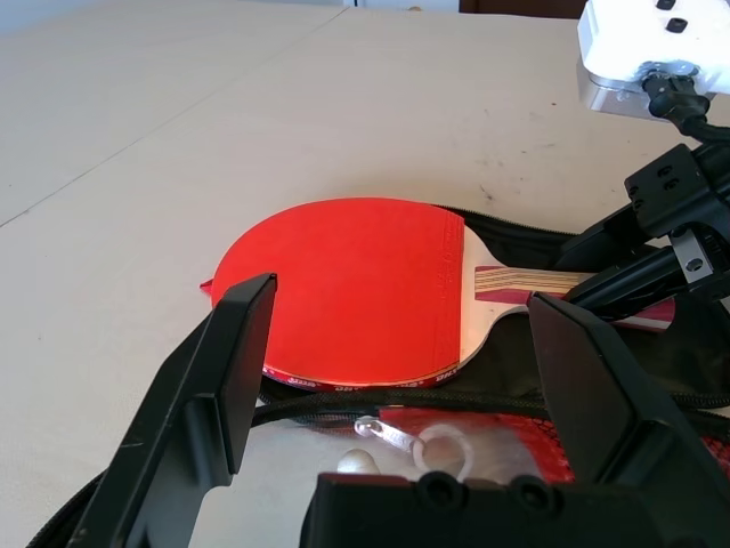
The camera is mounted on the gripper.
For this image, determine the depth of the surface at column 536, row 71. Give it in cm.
About 46.4 centimeters from the camera.
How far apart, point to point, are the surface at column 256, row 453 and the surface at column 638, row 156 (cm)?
Best guess: 34.1 centimeters.
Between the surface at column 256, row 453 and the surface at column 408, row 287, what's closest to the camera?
The surface at column 256, row 453 is the nearer one.
